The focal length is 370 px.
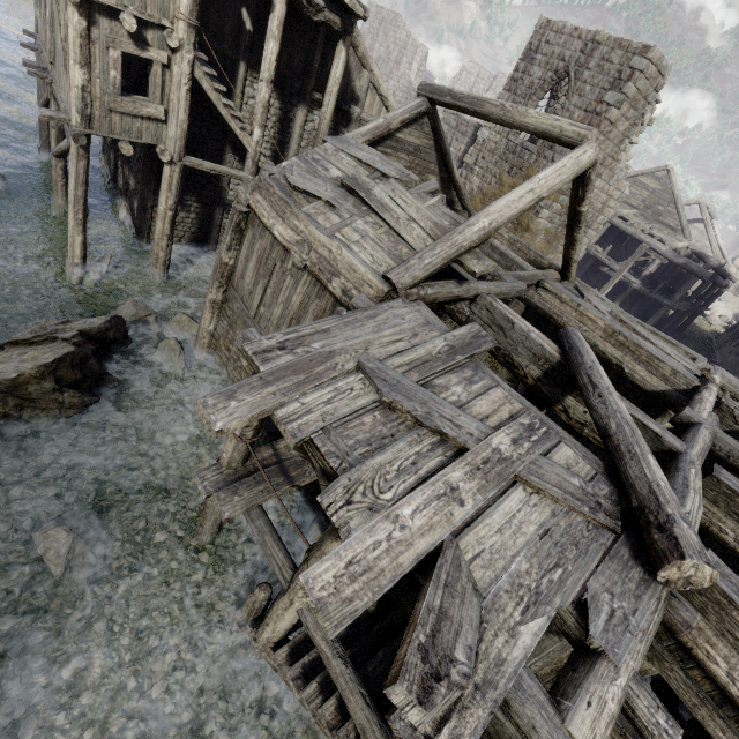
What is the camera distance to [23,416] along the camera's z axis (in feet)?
24.8

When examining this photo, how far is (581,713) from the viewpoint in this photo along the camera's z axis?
268 cm

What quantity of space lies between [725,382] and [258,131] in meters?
15.3

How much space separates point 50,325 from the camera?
27.7 feet

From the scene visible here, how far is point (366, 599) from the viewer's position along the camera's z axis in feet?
9.25

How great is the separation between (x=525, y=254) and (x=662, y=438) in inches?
349

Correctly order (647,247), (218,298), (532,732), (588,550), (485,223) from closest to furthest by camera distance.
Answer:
(532,732) < (588,550) < (485,223) < (218,298) < (647,247)

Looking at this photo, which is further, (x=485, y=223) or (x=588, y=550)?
(x=485, y=223)

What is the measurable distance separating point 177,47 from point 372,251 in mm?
8487

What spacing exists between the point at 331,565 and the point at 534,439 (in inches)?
105

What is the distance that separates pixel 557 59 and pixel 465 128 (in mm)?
6074

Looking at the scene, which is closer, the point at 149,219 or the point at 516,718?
the point at 516,718

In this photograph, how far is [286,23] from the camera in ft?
39.7

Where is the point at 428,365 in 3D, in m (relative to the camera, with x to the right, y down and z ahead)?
(0.77, -0.05, 4.77)

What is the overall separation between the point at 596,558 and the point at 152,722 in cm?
666

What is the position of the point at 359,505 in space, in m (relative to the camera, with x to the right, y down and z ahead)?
(-0.09, 1.20, 3.26)

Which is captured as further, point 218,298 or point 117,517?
point 218,298

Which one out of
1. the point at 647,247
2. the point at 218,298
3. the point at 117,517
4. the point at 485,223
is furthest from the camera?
the point at 647,247

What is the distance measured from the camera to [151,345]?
10.9 meters

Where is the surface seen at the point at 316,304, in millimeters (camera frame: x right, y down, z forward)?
(-1041, -1292, 7320)

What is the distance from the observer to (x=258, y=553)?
7.62 m

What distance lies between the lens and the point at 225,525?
784cm

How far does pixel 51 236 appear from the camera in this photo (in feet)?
43.1
